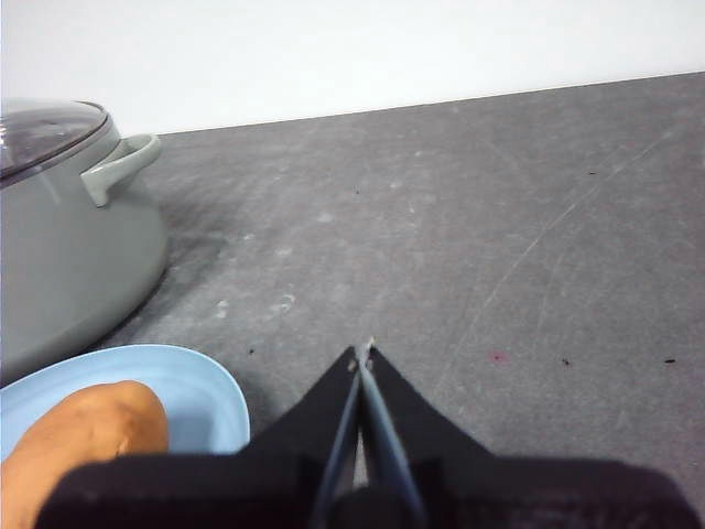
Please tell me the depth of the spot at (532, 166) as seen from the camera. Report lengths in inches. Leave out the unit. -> 19.3
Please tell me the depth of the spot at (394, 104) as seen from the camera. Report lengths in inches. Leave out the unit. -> 29.3
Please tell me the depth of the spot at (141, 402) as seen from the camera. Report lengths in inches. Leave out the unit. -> 9.4
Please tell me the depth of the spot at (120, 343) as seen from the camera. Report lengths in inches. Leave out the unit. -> 14.2
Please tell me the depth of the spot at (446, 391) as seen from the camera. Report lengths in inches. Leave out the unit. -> 10.8
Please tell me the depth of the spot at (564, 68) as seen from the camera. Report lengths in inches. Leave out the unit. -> 26.5
